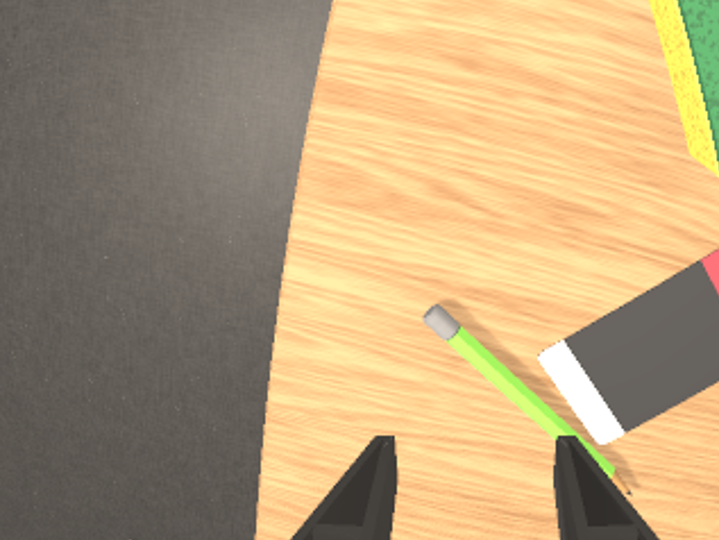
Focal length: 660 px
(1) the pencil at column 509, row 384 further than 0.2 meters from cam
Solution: Yep.
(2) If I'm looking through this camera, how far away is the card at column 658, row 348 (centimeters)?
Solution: Approx. 23.8 centimeters.
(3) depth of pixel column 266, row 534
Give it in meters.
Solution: Approx. 0.311 meters.
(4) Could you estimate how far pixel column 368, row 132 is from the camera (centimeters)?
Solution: Approx. 22.9 centimeters.
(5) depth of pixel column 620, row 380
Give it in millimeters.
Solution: Approx. 246 millimeters.
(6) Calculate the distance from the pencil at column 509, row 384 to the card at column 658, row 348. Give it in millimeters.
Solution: Approx. 62 millimeters.
